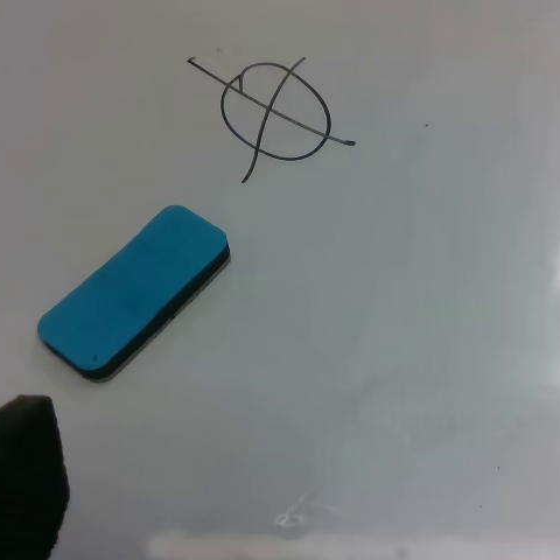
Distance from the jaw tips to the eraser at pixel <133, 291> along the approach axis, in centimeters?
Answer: The axial distance from the jaws to the eraser at pixel <133, 291> is 27.1 cm.
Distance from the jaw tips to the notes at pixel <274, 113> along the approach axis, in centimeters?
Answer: The axial distance from the jaws to the notes at pixel <274, 113> is 40.5 cm.
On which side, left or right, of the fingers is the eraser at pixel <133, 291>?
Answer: With the gripper as reference, the eraser at pixel <133, 291> sits to the left.
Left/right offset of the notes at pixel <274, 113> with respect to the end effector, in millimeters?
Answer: The lateral move that lines the hand up with the notes at pixel <274, 113> is 48 mm left.
